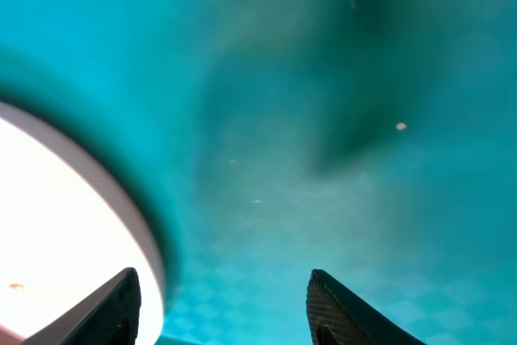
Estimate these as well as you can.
<question>I need to center on the teal tray at pixel <401, 125>. Shift left or right?</question>
<answer>right</answer>
